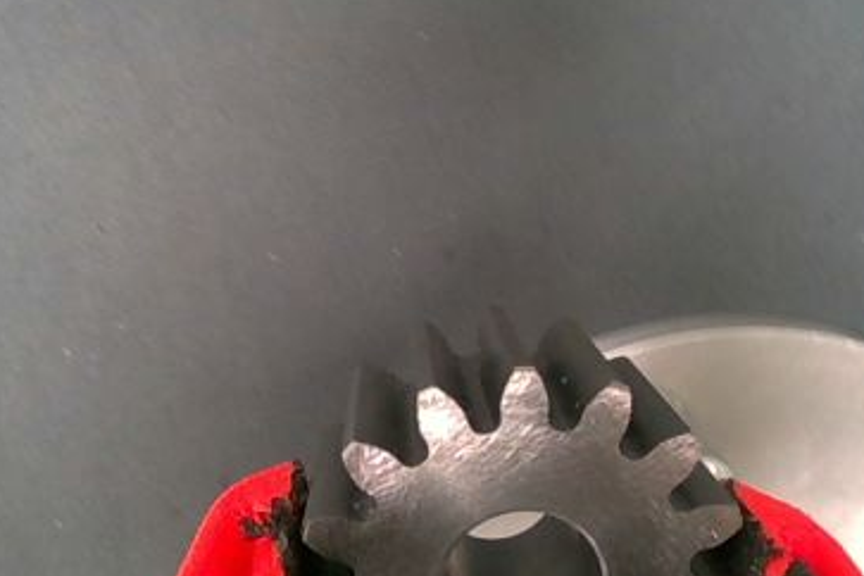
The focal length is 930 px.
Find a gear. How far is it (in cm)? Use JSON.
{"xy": [577, 558], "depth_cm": 9.0}
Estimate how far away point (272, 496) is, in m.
0.087
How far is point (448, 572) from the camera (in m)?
0.089
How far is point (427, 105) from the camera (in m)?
0.143
